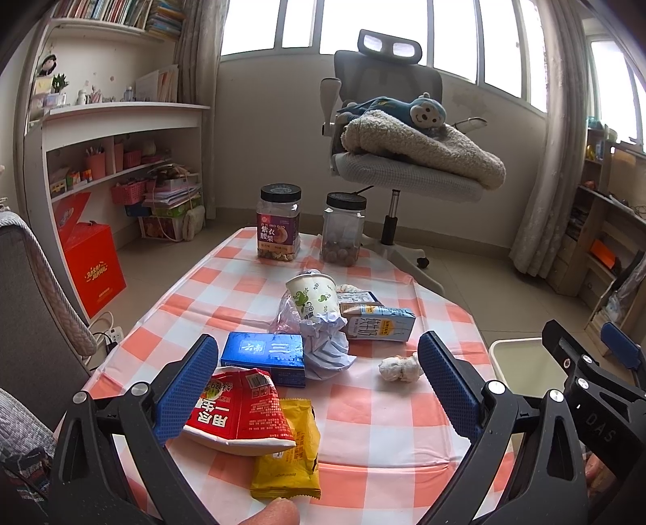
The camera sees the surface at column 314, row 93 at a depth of 112 centimetres.
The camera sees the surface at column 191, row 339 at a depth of 35 centimetres.
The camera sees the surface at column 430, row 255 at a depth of 132 centimetres.
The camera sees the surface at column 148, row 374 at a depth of 27 centimetres.
